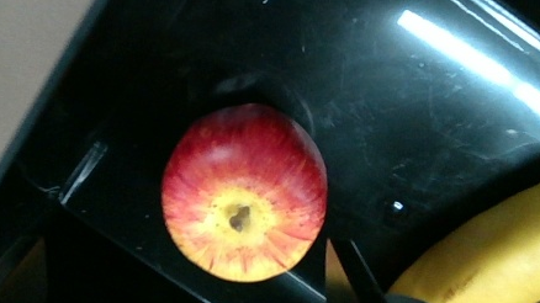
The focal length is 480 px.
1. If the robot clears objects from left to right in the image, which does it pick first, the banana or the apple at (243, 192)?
the apple
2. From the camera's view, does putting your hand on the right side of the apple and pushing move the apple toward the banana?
no
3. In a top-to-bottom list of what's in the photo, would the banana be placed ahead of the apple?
no
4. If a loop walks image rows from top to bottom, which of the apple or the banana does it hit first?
the apple
